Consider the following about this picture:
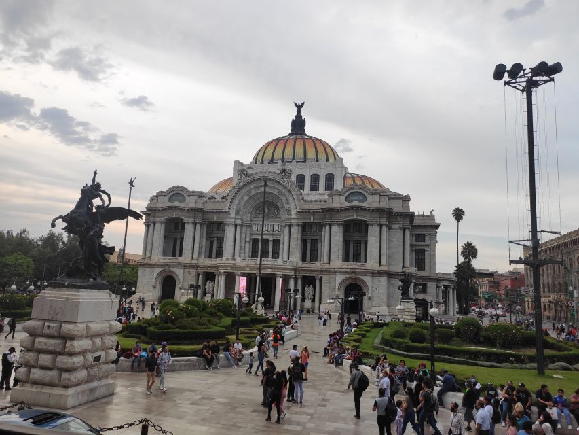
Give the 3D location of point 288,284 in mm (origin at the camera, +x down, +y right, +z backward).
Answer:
(9938, -202, -61969)

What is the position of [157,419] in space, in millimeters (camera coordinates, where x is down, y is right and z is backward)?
(5861, -3835, -12141)

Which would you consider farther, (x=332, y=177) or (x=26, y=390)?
(x=332, y=177)

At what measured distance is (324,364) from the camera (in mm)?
23266

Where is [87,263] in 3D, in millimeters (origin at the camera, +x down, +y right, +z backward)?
(1618, -7145, -14727)

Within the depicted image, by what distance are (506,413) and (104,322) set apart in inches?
533

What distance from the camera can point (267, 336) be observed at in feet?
89.2

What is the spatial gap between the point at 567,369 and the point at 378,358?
11078 mm

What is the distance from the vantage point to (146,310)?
188ft

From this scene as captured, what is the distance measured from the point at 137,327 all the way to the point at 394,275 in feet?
143

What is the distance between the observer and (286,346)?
29.0 meters

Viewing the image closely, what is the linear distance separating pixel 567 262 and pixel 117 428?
90.3m

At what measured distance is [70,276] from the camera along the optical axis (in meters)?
14.4

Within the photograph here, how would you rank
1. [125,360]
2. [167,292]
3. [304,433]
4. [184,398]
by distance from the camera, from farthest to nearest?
[167,292] > [125,360] > [184,398] > [304,433]

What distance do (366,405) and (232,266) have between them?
47962mm

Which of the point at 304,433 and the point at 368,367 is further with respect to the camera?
the point at 368,367

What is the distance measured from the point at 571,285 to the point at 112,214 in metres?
75.0

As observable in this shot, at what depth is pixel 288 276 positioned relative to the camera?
61500mm

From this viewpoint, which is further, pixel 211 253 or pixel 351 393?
pixel 211 253

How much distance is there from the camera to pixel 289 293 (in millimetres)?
59750

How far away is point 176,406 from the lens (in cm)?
1349

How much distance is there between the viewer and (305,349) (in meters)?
19.9

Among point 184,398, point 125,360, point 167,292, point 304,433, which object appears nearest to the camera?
point 304,433
